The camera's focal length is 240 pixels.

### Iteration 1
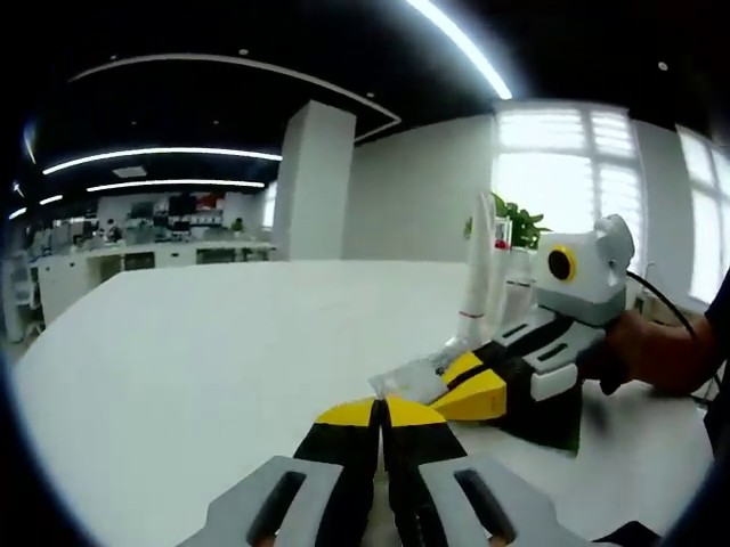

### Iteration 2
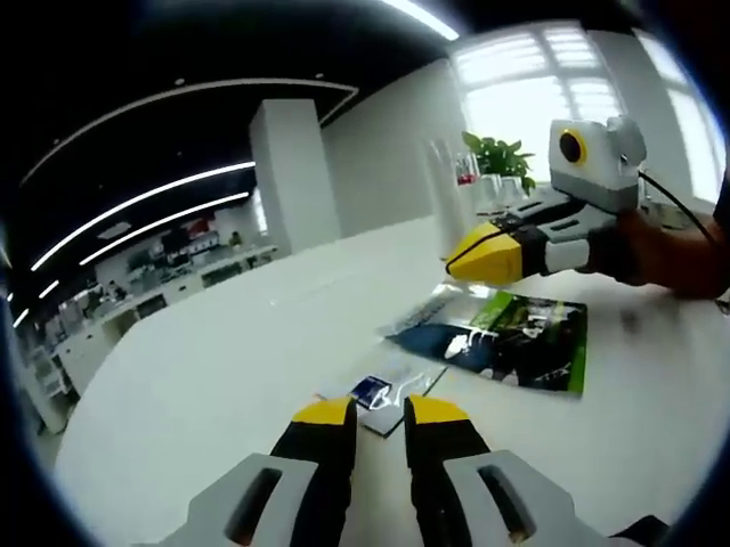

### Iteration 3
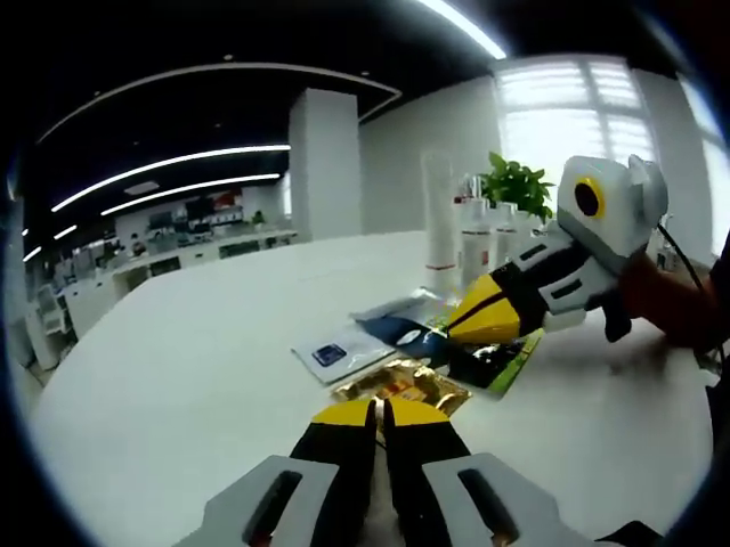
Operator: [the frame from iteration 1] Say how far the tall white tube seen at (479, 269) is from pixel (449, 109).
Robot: 3.23 m
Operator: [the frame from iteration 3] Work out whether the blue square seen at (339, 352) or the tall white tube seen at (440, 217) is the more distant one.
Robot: the tall white tube
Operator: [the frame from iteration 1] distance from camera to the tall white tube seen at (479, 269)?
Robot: 0.27 m
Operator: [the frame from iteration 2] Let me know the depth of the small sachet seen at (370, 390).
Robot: 0.15 m
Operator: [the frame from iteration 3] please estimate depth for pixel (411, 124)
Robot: 2.80 m
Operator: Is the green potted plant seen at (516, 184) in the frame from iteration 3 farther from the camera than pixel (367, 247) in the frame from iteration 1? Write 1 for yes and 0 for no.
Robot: 0
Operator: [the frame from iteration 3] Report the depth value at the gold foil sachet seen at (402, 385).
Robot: 0.15 m
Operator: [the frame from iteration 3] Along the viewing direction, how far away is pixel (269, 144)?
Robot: 3.68 m
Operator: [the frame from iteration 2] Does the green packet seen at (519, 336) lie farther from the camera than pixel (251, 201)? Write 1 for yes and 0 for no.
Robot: 0
